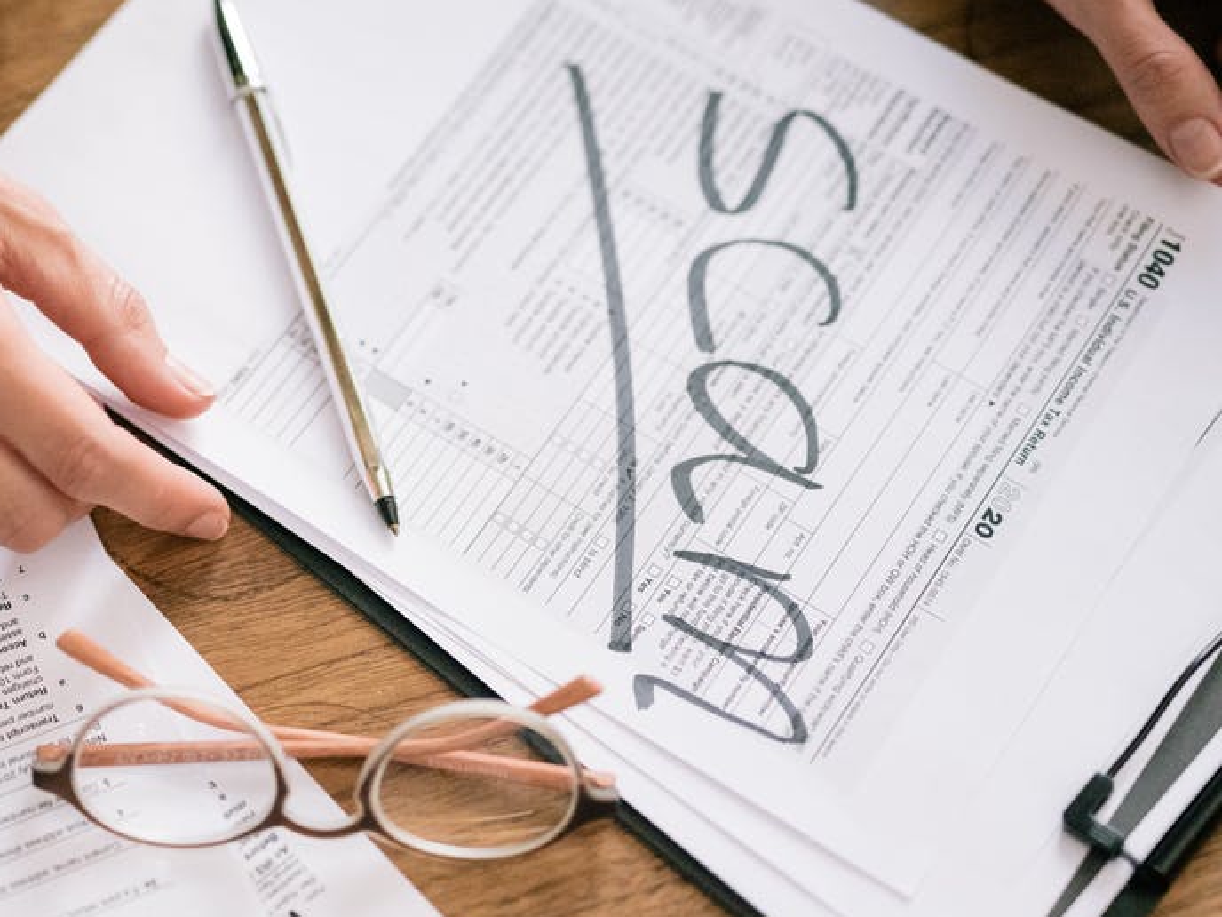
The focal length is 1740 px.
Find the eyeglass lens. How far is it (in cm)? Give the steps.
Pixel: (475, 784)
Endpoints: (379, 781), (576, 791)
Size in pixels = sqrt((576 - 379)**2 + (791 - 781)**2) = 197 px
Actual size ~ 4.5 cm
Distance = focal length * actual size / size in pixels = 1740 * 4.5 / 197 = 39.7 cm
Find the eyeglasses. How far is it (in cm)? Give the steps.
Pixel: (249, 772)
Endpoints: (36, 754), (611, 788)
Size in pixels = sqrt((611 - 36)**2 + (788 - 754)**2) = 576 px
Actual size ~ 13.1 cm
Distance = focal length * actual size / size in pixels = 1740 * 13.1 / 576 = 39.6 cm
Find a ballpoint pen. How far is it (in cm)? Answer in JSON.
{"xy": [301, 256], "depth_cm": 45.0}
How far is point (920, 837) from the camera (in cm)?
38.6
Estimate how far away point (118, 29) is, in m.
0.488
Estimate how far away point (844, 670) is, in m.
0.404
